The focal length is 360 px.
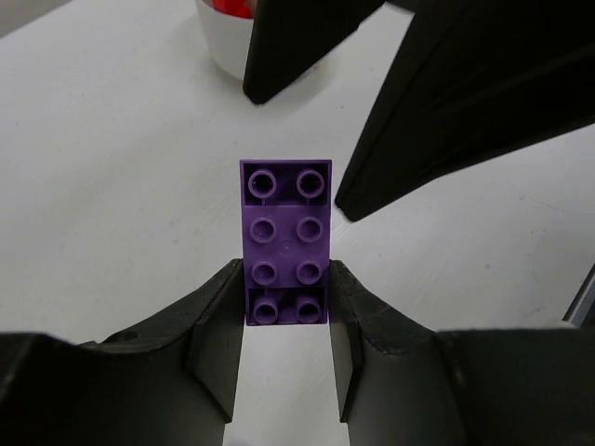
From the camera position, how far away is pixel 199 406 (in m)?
0.080

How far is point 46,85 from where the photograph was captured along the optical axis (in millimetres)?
435

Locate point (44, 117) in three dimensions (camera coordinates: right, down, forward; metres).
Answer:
(-0.294, -0.127, 0.413)

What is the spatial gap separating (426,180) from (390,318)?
4.9cm

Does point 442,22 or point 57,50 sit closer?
point 442,22

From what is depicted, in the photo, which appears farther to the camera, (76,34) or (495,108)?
(76,34)

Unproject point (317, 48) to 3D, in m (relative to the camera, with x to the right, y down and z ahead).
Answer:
(0.008, -0.085, 0.171)

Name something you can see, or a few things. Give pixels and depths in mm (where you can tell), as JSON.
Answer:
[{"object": "red lego", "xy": [234, 6]}, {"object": "purple lego", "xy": [285, 217], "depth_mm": 133}, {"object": "white dish", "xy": [218, 51], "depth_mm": 389}]

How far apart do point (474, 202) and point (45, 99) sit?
19.63 inches

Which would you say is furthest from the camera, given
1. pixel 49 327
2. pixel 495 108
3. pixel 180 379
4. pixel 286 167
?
pixel 49 327

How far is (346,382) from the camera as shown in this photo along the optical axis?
0.283 feet

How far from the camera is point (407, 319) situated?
8.6cm

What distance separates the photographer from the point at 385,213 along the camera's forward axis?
0.362 meters

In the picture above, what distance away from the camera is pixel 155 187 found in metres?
0.373

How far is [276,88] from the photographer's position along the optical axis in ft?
0.573

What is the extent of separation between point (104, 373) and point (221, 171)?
350 millimetres

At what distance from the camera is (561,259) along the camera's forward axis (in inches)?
13.46

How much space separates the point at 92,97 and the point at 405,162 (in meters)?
0.446
